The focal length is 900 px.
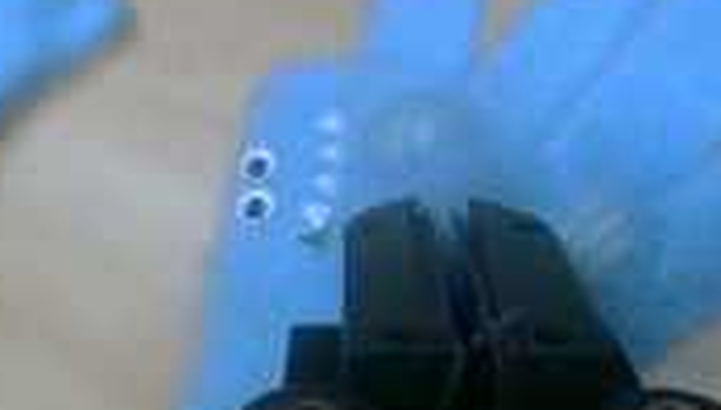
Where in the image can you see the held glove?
[553,97]

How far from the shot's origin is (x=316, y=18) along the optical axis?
0.24 m

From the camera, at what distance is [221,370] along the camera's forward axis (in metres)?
0.19

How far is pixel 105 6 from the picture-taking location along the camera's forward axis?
0.24 metres

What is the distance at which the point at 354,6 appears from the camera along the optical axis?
237 millimetres

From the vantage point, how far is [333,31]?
0.23m

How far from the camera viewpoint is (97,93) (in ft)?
0.75

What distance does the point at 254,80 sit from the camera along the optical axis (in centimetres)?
22.7
